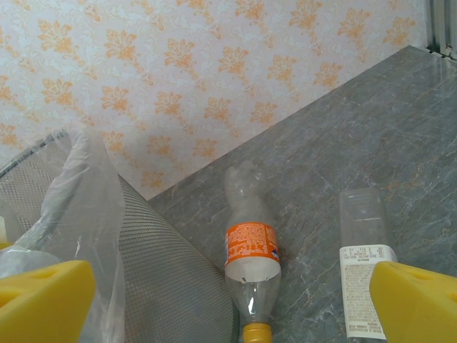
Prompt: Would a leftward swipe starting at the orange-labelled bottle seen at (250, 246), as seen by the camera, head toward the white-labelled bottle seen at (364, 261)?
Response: no

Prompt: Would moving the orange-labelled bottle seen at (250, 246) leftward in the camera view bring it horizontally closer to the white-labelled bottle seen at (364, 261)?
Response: no

